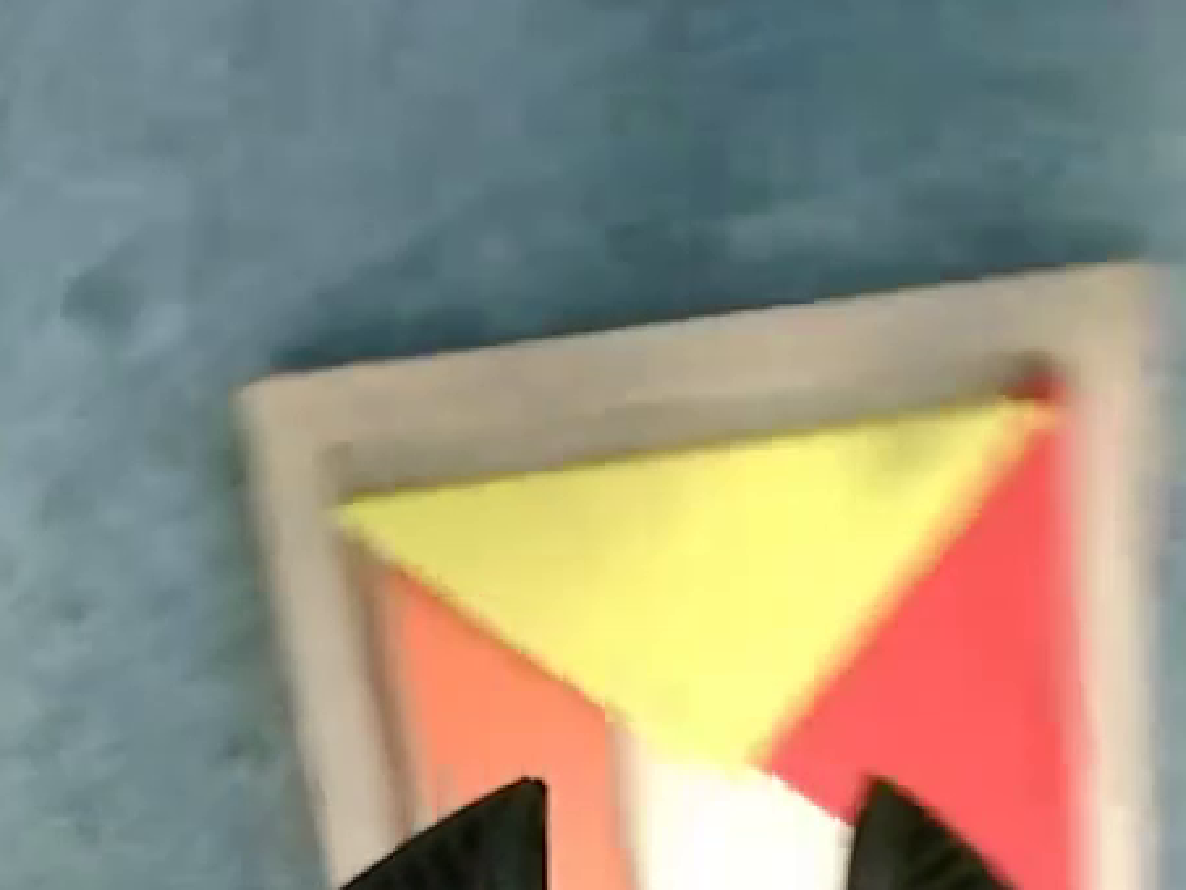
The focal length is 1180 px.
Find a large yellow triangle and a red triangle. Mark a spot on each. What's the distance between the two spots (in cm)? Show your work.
Large yellow triangle: at (695, 585), depth ≈ 15.9 cm
Red triangle: at (956, 700), depth ≈ 16.8 cm
Gap across the image ≈ 4.1 cm
Depth gap = 16.8 - 15.9 = 0.9 cm
Total distance = sqrt(gap across the image^2 + depth gap^2) = sqrt(4.1^2 + 0.9^2) = 4.2 cm
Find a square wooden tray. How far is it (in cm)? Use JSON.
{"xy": [346, 433], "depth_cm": 15.1}
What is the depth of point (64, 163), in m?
0.147
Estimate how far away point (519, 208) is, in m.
0.154
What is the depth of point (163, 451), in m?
0.158
